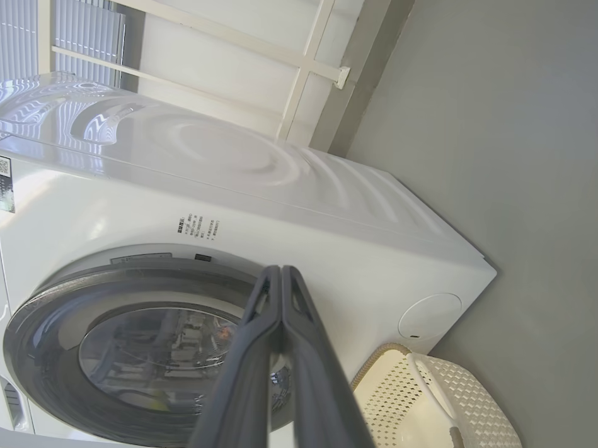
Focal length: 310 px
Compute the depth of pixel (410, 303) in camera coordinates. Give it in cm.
Roughly 46.5 centimeters.
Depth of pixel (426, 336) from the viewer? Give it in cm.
Roughly 51.3 centimeters.
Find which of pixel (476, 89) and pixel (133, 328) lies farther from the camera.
Pixel (476, 89).
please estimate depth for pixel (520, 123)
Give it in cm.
Roughly 49.9 centimeters.
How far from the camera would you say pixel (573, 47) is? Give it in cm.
Roughly 43.9 centimeters.
